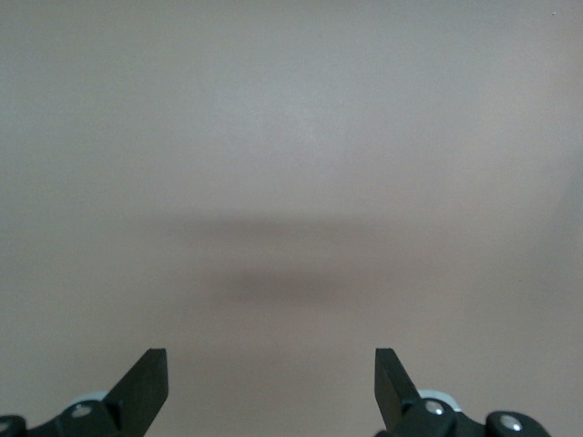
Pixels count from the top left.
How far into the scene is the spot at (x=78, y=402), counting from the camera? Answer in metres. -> Roughly 0.109 metres
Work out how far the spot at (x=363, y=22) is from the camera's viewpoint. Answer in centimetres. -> Roughly 46.2 centimetres
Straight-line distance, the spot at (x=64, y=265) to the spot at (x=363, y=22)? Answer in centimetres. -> Roughly 54.0 centimetres
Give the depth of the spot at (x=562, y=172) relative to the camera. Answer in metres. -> Roughly 0.498 metres
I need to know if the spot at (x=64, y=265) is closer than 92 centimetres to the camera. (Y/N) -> Y
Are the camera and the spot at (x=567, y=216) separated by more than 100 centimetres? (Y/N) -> N
